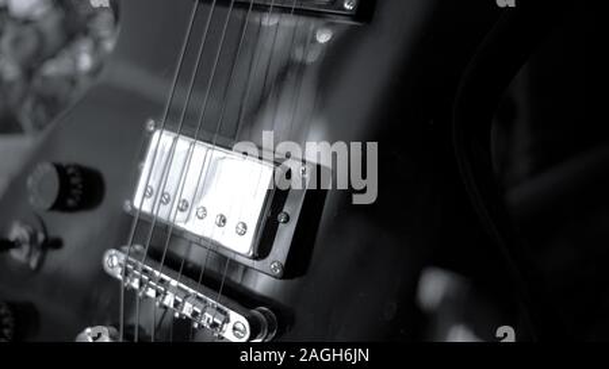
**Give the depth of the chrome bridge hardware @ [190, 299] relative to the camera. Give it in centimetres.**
39.1 centimetres.

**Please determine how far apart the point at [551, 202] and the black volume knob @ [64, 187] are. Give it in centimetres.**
22.7 centimetres.

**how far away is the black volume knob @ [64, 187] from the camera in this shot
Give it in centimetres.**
43.7 centimetres.

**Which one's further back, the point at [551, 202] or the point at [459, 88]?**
The point at [551, 202].

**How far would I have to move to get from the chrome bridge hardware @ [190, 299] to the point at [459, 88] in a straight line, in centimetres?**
13.9 centimetres.

